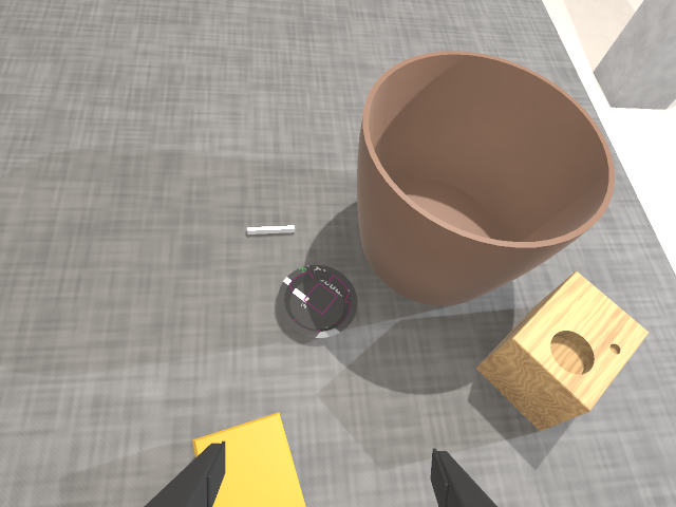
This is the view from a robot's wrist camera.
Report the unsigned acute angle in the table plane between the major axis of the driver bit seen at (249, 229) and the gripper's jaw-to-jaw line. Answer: About 10 deg.
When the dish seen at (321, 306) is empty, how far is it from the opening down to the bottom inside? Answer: About 0.6 cm.
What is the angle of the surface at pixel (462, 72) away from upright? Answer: About 4 deg.
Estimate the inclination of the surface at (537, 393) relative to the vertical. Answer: About 0 deg.
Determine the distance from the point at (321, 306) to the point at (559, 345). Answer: About 14.1 cm.
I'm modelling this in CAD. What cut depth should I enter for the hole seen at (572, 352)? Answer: About 1.0 cm.
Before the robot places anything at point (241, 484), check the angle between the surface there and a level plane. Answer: About 0 deg.
